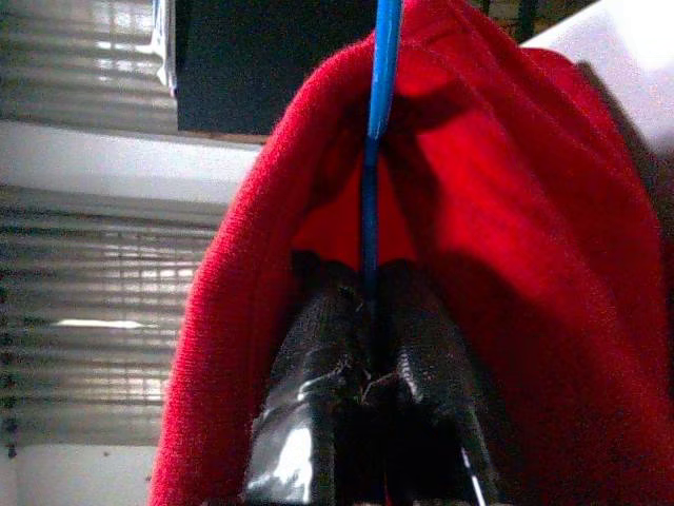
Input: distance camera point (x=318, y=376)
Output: Roughly 0.058 m.
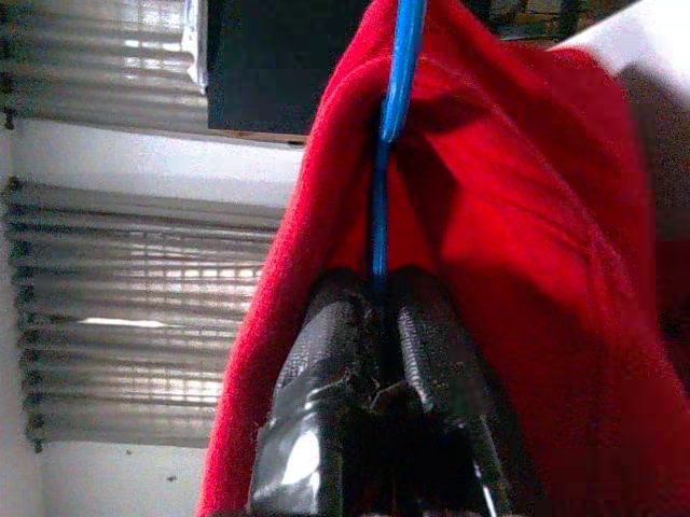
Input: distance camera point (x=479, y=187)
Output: Roughly 0.104 m.
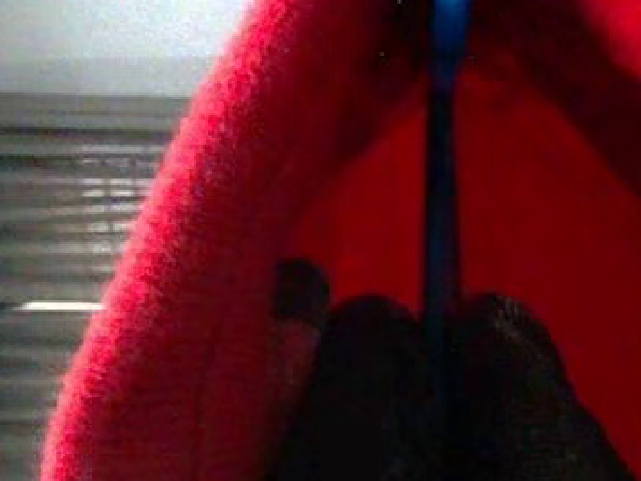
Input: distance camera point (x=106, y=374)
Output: Roughly 0.062 m.
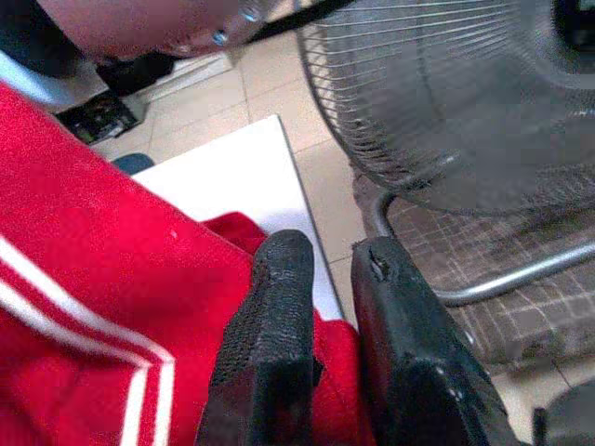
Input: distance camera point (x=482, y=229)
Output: Roughly 0.544 m.
